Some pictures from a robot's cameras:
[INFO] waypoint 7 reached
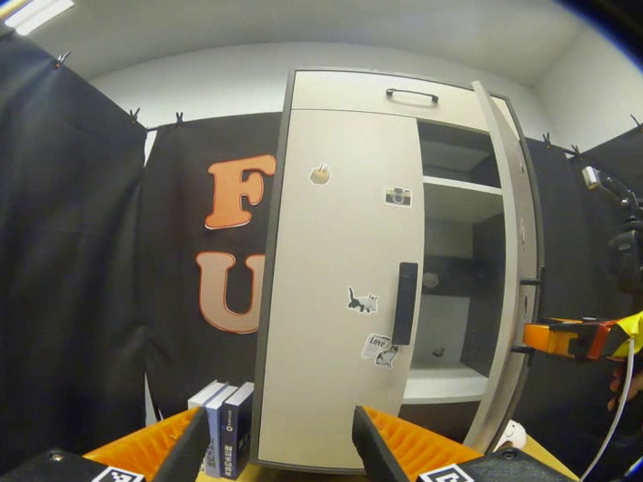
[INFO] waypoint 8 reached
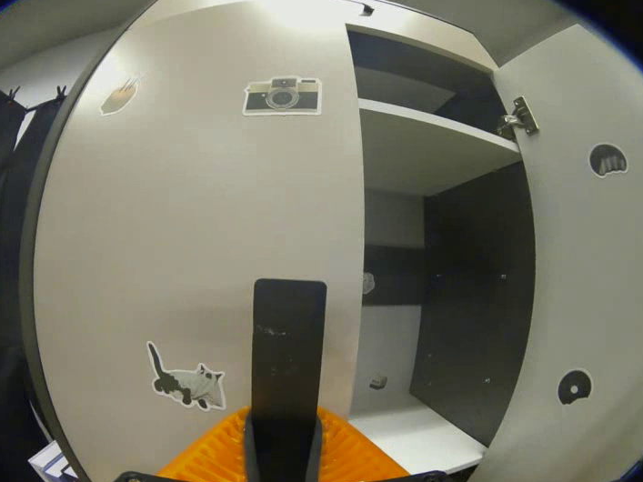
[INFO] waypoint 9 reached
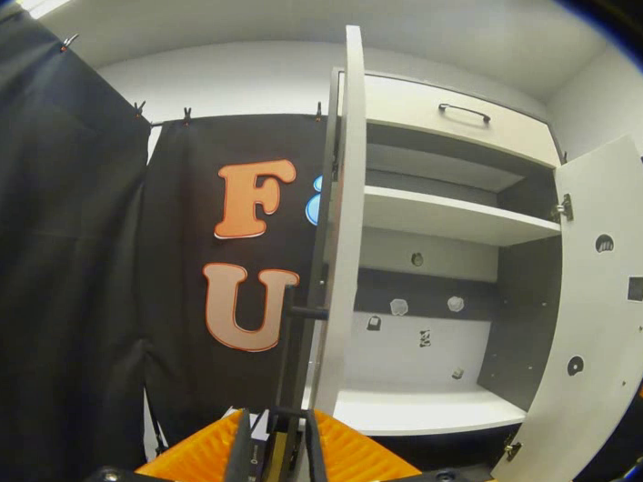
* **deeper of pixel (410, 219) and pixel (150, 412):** pixel (150, 412)
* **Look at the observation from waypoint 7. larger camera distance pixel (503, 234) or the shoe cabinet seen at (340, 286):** pixel (503, 234)
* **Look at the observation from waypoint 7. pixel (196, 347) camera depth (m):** 0.945
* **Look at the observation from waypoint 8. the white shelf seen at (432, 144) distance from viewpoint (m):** 0.316
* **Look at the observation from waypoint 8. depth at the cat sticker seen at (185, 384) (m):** 0.161
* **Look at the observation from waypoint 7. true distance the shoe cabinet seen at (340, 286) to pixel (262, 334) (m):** 0.162
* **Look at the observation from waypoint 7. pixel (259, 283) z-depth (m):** 0.964
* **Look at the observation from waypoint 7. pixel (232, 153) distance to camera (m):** 1.066
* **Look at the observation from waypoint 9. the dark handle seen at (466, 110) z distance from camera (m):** 0.485
